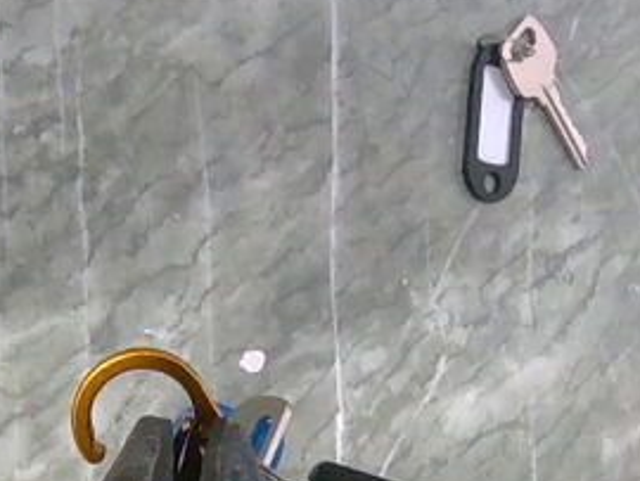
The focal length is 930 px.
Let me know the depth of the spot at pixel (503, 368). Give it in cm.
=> 30.3 cm
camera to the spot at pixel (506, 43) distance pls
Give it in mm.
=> 297 mm
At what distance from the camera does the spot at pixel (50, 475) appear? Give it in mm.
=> 225 mm
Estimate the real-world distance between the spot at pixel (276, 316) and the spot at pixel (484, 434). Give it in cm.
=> 8.7 cm
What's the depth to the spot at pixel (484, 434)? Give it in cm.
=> 29.9 cm
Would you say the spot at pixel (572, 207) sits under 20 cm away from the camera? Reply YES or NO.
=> NO
